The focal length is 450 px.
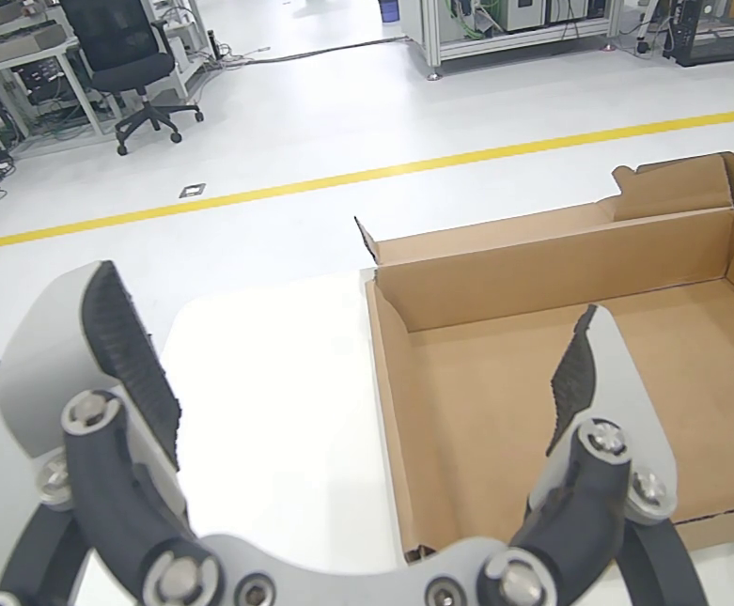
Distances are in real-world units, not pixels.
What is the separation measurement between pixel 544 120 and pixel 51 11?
10.939ft

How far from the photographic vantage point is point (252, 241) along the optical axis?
1830 mm

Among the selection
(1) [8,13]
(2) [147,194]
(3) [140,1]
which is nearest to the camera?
(2) [147,194]

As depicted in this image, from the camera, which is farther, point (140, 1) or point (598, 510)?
point (140, 1)

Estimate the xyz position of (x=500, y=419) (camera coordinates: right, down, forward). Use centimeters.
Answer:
(9.6, 8.4, 33.1)

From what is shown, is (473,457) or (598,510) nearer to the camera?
(598,510)

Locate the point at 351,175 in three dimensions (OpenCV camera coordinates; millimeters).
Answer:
(-71, -607, 2114)

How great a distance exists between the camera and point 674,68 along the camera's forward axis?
243.6 cm

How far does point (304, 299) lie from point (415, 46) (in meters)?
3.53

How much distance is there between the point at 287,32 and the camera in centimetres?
412.2

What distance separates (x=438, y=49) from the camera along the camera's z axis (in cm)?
278.1

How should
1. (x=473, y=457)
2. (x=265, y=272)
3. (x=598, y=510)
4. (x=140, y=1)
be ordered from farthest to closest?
(x=140, y=1) → (x=265, y=272) → (x=473, y=457) → (x=598, y=510)

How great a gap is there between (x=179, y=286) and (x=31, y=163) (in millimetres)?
2238

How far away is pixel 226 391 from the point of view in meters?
0.40

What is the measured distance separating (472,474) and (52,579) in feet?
0.89

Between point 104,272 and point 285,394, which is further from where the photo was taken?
point 285,394

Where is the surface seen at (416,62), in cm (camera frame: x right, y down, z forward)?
(35.4, -169.8, 309.6)

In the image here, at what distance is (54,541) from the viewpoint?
0.235 feet

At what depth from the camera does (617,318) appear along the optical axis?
1.256 feet

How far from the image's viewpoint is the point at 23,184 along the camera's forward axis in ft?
8.78

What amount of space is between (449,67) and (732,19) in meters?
1.60

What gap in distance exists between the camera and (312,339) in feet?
1.42

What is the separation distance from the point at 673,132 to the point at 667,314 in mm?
2089
